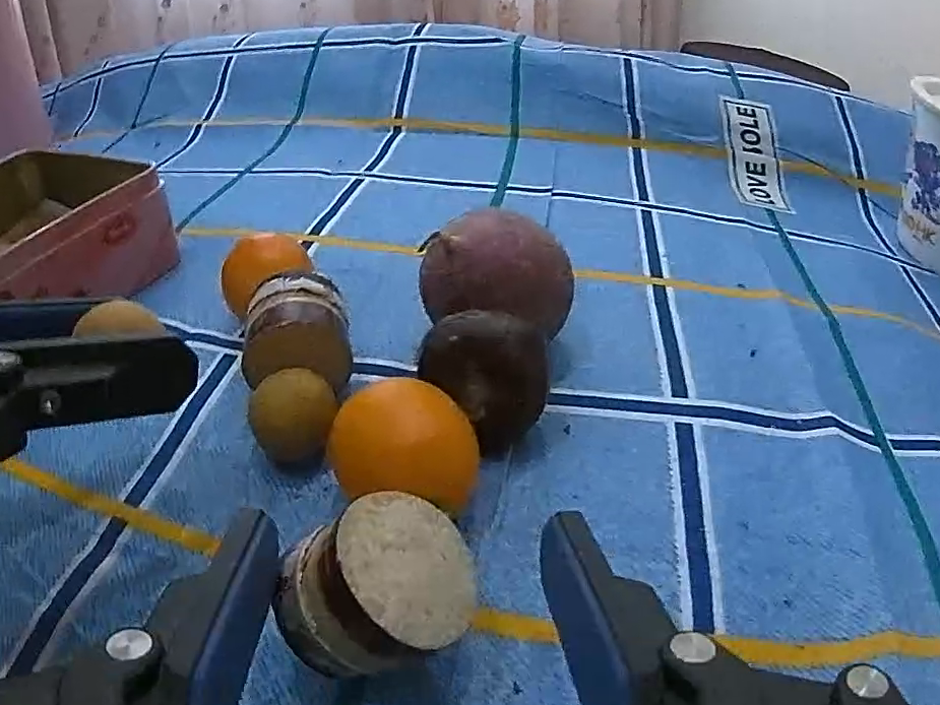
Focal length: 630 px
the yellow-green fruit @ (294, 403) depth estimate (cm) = 16.9
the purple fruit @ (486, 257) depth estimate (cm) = 18.1
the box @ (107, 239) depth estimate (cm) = 23.5
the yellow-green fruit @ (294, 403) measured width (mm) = 25
